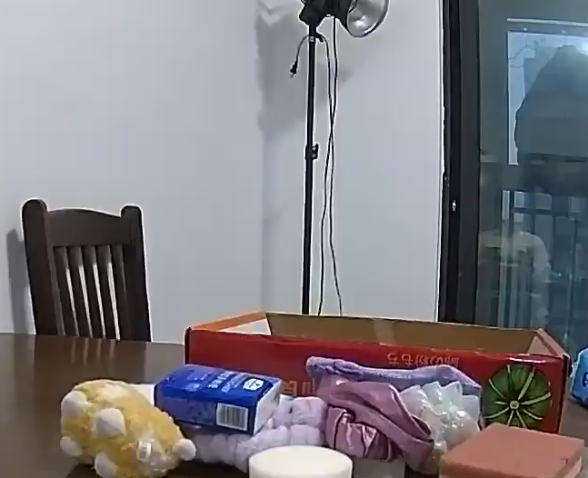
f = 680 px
The spot at x=528, y=352 and the spot at x=362, y=169: which one is nearer to the camera? Reply in plain English.

From the camera's viewpoint, the closer of the spot at x=528, y=352 and the spot at x=362, y=169 is the spot at x=528, y=352.

Is the separation between the spot at x=326, y=73 and the camera under 4ft? (Y/N)

N

Of the spot at x=515, y=288 and the spot at x=23, y=292, which sits deeper in the scene? Reply in plain English.

Between the spot at x=23, y=292 and the spot at x=515, y=288, the one that lies farther from the camera is the spot at x=515, y=288.

Determine the distance from the spot at x=362, y=169 to the spot at x=101, y=305. I need it in feet. Reply in plain English.

distance from the spot at x=362, y=169 to the spot at x=101, y=305 is roughly 3.6ft

